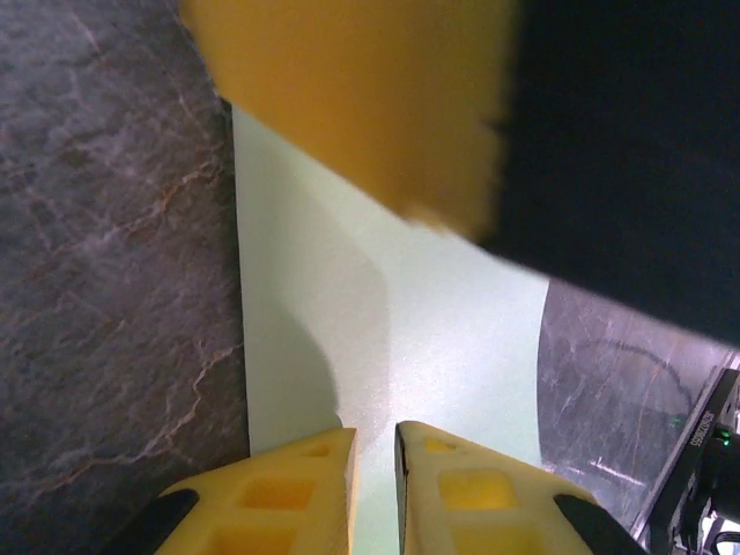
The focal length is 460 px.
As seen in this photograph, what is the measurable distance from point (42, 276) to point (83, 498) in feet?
0.106

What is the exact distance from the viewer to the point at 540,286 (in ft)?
0.484

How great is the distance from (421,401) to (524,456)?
0.218ft

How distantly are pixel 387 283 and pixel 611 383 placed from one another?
0.512ft

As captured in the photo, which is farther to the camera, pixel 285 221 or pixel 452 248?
pixel 452 248

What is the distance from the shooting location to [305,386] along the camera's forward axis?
0.288 feet

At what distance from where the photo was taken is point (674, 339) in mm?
269

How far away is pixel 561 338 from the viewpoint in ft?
0.535

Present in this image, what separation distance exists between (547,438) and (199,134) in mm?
157

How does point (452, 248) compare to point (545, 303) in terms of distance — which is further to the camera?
point (545, 303)

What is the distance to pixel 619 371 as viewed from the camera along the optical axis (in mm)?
209

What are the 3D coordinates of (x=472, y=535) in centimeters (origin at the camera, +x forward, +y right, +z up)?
(5.7, 1.4, -3.2)

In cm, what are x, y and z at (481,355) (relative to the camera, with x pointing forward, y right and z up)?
(12.8, 3.3, -2.2)

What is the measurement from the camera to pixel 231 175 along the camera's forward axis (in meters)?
0.073

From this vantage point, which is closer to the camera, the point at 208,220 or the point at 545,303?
the point at 208,220

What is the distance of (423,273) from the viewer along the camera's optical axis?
10.7 centimetres

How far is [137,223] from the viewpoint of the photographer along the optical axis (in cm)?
6.4
